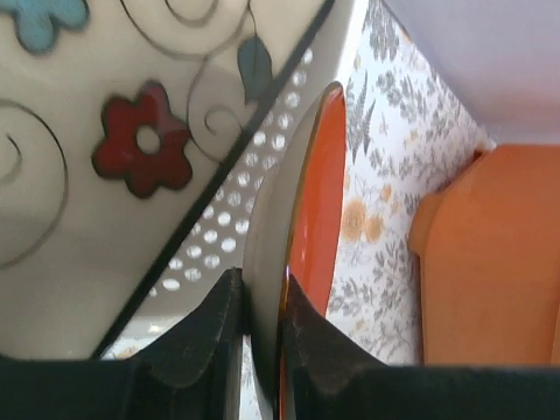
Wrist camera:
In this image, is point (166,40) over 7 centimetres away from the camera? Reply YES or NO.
YES
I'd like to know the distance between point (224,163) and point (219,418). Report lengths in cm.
It comes to 12.2 centimetres.
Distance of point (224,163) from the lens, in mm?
Around 180 millimetres.
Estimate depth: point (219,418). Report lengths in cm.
The camera is 7.0 centimetres from point (219,418).
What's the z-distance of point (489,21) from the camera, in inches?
It's 15.6 inches away.
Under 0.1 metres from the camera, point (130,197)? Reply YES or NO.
NO
